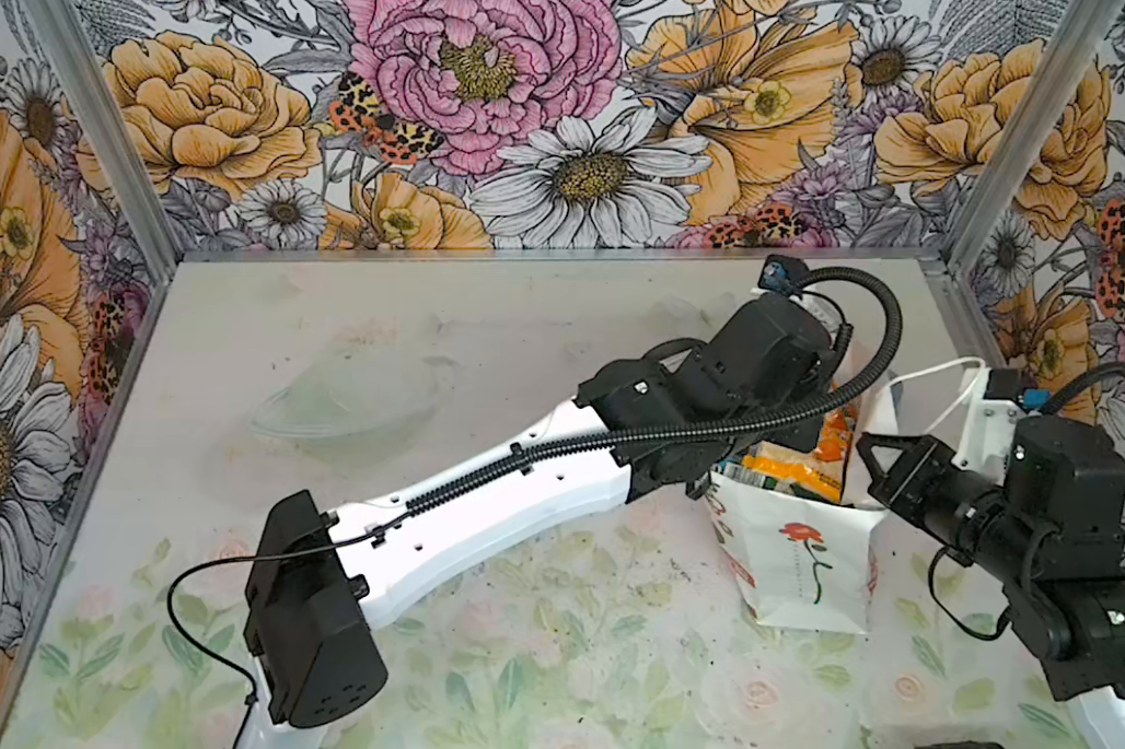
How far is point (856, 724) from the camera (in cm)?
82.9
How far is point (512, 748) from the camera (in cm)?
80.7
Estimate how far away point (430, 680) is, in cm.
85.0
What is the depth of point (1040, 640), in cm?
51.3
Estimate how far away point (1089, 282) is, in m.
1.01
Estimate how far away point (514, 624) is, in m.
0.88
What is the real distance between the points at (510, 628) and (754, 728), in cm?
26.2
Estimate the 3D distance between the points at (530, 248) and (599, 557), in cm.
51.2
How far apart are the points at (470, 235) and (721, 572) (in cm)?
60.5
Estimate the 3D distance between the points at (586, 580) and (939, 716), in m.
0.38
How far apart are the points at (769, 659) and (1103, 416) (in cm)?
50.5
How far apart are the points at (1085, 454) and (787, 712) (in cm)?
43.9
